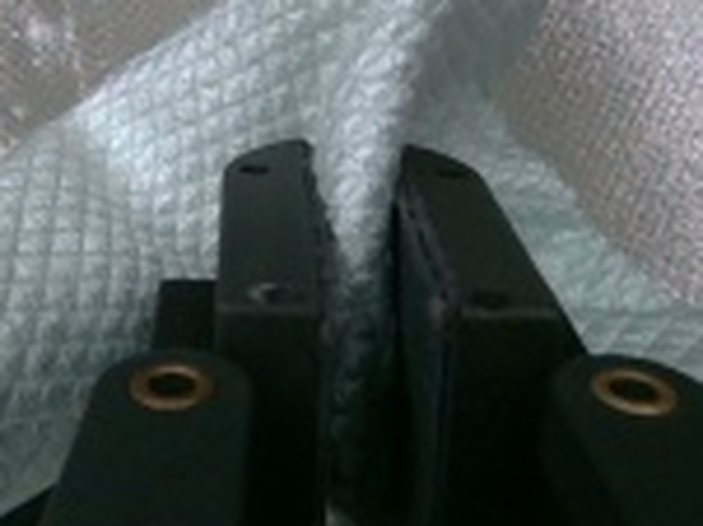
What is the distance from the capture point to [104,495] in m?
0.061

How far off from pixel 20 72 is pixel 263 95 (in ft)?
0.705

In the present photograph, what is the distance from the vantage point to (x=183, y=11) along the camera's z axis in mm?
330

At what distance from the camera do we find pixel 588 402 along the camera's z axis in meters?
0.072

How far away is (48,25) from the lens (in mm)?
327

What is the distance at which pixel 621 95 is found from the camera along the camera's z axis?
0.331m

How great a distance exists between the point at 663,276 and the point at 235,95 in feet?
0.691

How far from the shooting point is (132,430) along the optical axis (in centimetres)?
6.7

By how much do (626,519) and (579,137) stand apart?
0.905ft

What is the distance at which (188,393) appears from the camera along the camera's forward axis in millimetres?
72

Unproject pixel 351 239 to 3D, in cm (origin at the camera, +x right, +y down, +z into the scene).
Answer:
(0.0, -0.3, 10.3)

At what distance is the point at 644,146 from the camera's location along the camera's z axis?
12.82 inches

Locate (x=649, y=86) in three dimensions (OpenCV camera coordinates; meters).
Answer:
(0.094, -0.057, 0.331)
